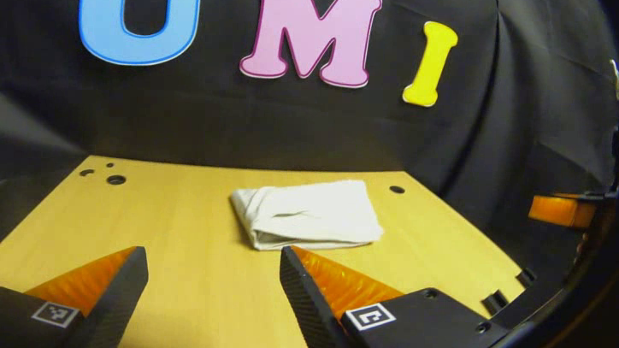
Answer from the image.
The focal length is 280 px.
what is distance of the surface at (415, 103) to the camera
Give it in mm. Roughly is fine.
Answer:
850
How far does the camera sit from the wooden table at pixel (185, 329)? Give it in mm. Roughly is fine.
Answer:
296
What distance is the surface at (279, 143) from the camera at? Give it in mm. Roughly is fine.
Answer:
771
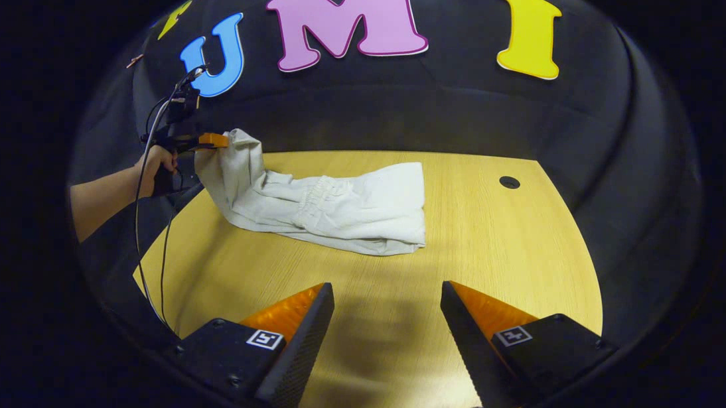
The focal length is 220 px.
what is distance of the wooden table at pixel (502, 251) to the camera
Give it in mm. Roughly is fine.
Answer:
323
How far does the camera sit from the folded waist at pixel (320, 194)? Give it in mm. Roughly is fine.
Answer:
484
What distance is the surface at (472, 330) from the camera at? Give it in mm. Roughly is fine.
Answer:
80
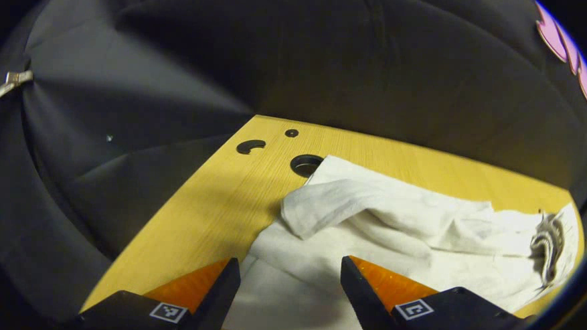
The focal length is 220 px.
what is distance of the trousers at pixel (395, 233) to the camera
Give it in mm. Roughly is fine.
Answer:
177
How far does the camera sit from the surface at (355, 72)? Give it in mm. Roughly is fine.
Answer:
283
What distance is the surface at (306, 274) from the camera at? Give it in mm. Roughly is fine.
Answer:
161
